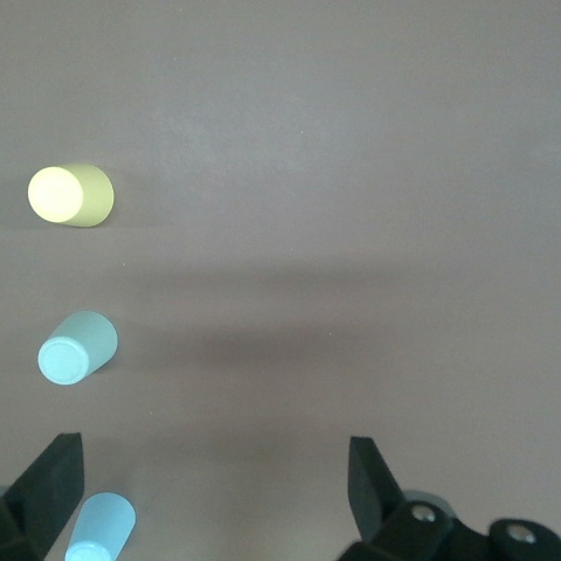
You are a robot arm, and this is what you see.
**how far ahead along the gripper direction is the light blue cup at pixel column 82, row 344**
33.3cm.

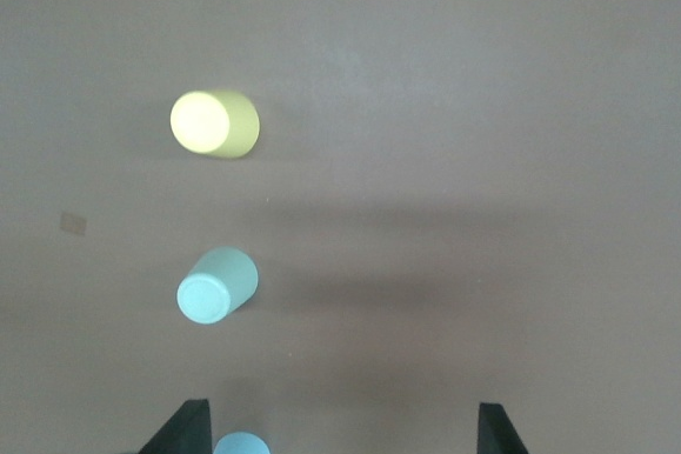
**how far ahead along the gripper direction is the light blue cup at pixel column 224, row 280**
32.0cm.

